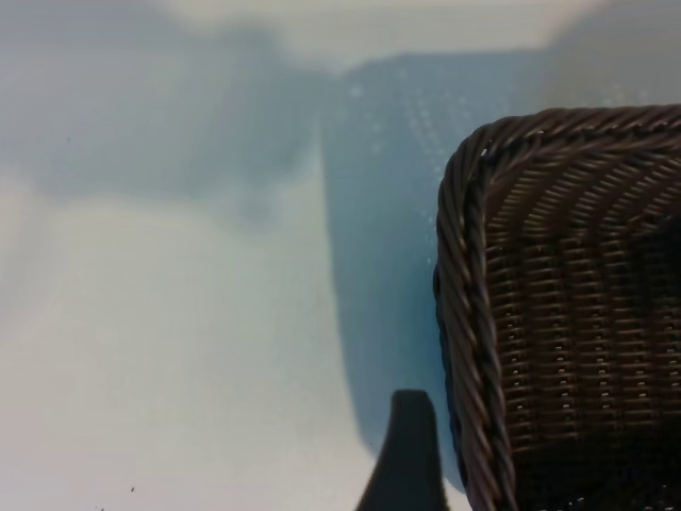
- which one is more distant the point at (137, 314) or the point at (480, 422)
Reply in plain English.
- Seen from the camera, of the point at (137, 314) and the point at (480, 422) the further one is the point at (137, 314).
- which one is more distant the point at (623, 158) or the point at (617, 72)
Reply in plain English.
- Seen from the camera, of the point at (623, 158) and the point at (617, 72) the further one is the point at (617, 72).
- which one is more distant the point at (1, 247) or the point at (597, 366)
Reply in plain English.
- Seen from the camera, of the point at (1, 247) and the point at (597, 366) the further one is the point at (597, 366).
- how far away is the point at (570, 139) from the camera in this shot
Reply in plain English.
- The point at (570, 139) has a depth from the camera of 10.7 inches.
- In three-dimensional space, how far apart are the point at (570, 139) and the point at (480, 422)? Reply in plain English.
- Going straight from the point at (570, 139) to the point at (480, 422) covers 5.6 inches.
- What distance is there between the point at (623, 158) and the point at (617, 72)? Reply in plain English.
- The estimated distance from the point at (617, 72) to the point at (623, 158) is 5.0 inches.
